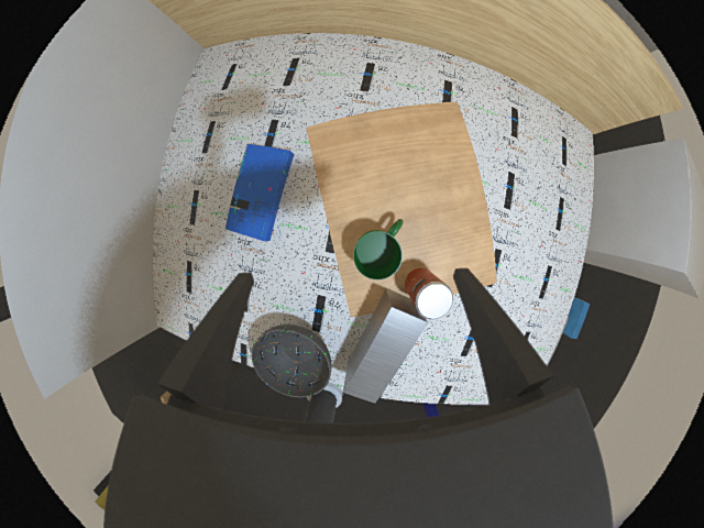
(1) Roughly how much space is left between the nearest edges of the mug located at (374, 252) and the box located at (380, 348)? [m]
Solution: Around 0.042 m
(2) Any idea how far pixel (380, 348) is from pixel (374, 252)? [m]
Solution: Around 0.189 m
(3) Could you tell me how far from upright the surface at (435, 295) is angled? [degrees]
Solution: Around 90°
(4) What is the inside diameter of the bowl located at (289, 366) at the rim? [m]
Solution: Around 0.169 m
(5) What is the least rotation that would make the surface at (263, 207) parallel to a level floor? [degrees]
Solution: Around 0°
